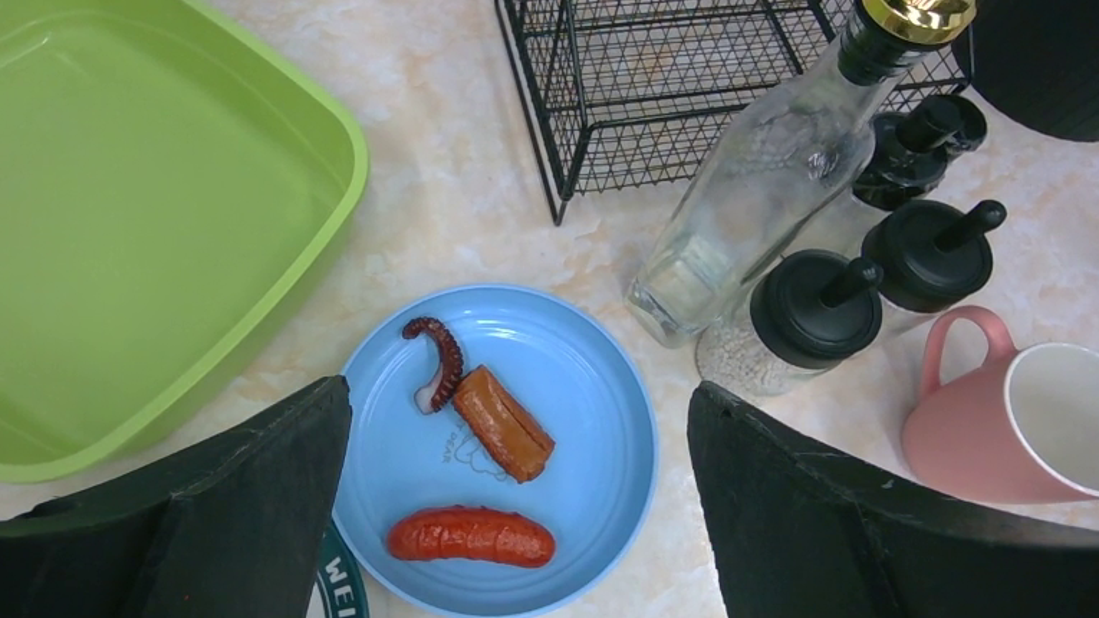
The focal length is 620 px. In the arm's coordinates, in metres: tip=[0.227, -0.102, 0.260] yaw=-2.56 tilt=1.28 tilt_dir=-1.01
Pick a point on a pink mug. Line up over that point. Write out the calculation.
Pink mug: at (1007, 430)
Spot straight below the gripper: (487, 507)
Error right in the image: about 0.265 m
Error up in the image: about 0.032 m
Image right, in the arm's axes = (cos(yaw), sin(yaw)) = (cos(-2.56), sin(-2.56)) = (-0.836, -0.549)
Image up, in the arm's axes = (-sin(yaw), cos(yaw)) = (0.549, -0.836)
Move = error right * image right + error up * image up = 0.265 * (-0.836, -0.549) + 0.032 * (0.549, -0.836) = (-0.204, -0.172) m
New position = tip + move = (0.227, -0.102) + (-0.204, -0.172) = (0.023, -0.274) m
Distance to move = sqrt((-0.204)^2 + (-0.172)^2) = 0.267 m
Already lined up (within 0.02 m)? 0.267 >= 0.02, so no
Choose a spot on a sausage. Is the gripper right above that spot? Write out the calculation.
Sausage: at (492, 535)
Spot straight below the gripper: (487, 507)
Error right in the image: about 0.002 m
Error up in the image: about -0.016 m
Image right, in the arm's axes = (cos(yaw), sin(yaw)) = (cos(-2.56), sin(-2.56)) = (-0.836, -0.549)
Image up, in the arm's axes = (-sin(yaw), cos(yaw)) = (0.549, -0.836)
Move = error right * image right + error up * image up = 0.002 * (-0.836, -0.549) + (-0.016) * (0.549, -0.836) = (-0.010, 0.012) m
New position = tip + move = (0.227, -0.102) + (-0.010, 0.012) = (0.217, -0.090) m
Distance to move = sqrt((-0.010)^2 + 0.012^2) = 0.016 m
Lined up (within 0.02 m)? 0.016 < 0.02, so yes
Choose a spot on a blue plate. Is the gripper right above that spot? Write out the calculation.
Blue plate: at (420, 466)
Spot straight below the gripper: (487, 507)
Error right in the image: about -0.041 m
Error up in the image: about 0.026 m
Image right, in the arm's axes = (cos(yaw), sin(yaw)) = (cos(-2.56), sin(-2.56)) = (-0.836, -0.549)
Image up, in the arm's axes = (-sin(yaw), cos(yaw)) = (0.549, -0.836)
Move = error right * image right + error up * image up = -0.041 * (-0.836, -0.549) + 0.026 * (0.549, -0.836) = (0.049, 0.001) m
New position = tip + move = (0.227, -0.102) + (0.049, 0.001) = (0.276, -0.101) m
Distance to move = sqrt(0.049^2 + 0.001^2) = 0.049 m
Lined up (within 0.02 m)? 0.049 >= 0.02, so no
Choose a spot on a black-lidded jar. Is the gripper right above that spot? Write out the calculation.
Black-lidded jar: at (805, 319)
Spot straight below the gripper: (487, 507)
Error right in the image: about 0.158 m
Error up in the image: about 0.084 m
Image right, in the arm's axes = (cos(yaw), sin(yaw)) = (cos(-2.56), sin(-2.56)) = (-0.836, -0.549)
Image up, in the arm's axes = (-sin(yaw), cos(yaw)) = (0.549, -0.836)
Move = error right * image right + error up * image up = 0.158 * (-0.836, -0.549) + 0.084 * (0.549, -0.836) = (-0.086, -0.157) m
New position = tip + move = (0.227, -0.102) + (-0.086, -0.157) = (0.141, -0.259) m
Distance to move = sqrt((-0.086)^2 + (-0.157)^2) = 0.179 m
Lined up (within 0.02 m)? 0.179 >= 0.02, so no
